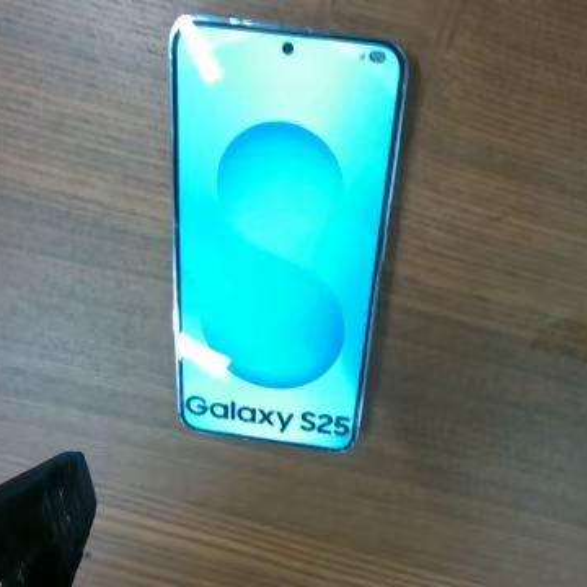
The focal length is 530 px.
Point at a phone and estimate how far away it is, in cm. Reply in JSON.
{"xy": [287, 95], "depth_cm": 15.9}
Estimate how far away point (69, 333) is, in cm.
20.3
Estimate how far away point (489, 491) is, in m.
0.220
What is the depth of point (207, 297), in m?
0.185
